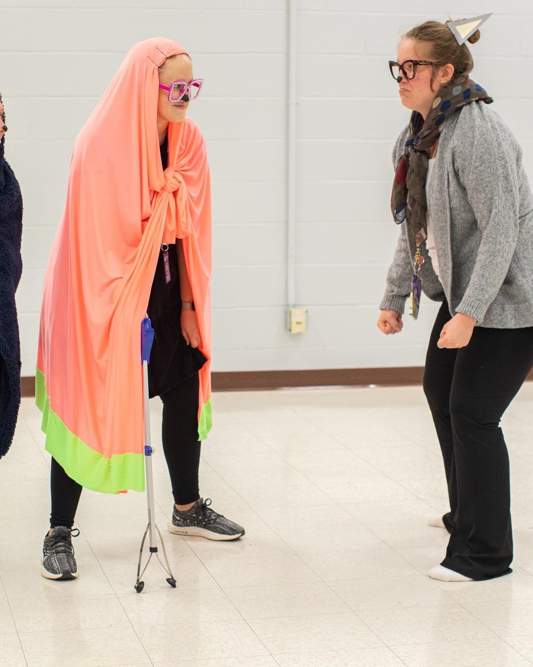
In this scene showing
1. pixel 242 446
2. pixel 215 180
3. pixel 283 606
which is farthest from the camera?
pixel 215 180

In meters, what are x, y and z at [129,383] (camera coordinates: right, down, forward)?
(-0.33, 0.12, 2.56)

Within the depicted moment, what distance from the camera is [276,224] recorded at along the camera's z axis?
4.97 metres

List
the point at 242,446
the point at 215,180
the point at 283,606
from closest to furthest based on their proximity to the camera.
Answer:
the point at 283,606 < the point at 242,446 < the point at 215,180

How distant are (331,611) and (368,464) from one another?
132cm

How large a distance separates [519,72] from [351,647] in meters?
3.54

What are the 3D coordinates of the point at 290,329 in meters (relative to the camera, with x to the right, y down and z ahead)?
(0.11, -0.02, 5.04)

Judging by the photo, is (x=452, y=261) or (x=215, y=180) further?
(x=215, y=180)

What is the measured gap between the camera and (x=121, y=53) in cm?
469

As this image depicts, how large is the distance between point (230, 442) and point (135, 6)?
2.03 meters

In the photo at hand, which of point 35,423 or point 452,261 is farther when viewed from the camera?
point 35,423

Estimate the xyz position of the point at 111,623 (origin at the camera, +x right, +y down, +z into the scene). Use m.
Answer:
(-0.35, 0.66, 2.39)

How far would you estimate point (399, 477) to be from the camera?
3.62 metres

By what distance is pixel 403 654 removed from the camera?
227 centimetres

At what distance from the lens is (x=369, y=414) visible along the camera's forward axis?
456cm

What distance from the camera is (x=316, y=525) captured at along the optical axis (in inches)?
123

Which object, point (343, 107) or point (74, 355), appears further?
point (343, 107)

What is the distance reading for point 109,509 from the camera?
3.23m

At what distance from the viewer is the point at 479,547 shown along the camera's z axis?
2.70 meters

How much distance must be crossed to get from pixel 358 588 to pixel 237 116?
9.13 feet

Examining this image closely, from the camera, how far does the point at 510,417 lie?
4.54 m

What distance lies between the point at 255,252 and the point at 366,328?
0.66 m

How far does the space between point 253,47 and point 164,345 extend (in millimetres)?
2466
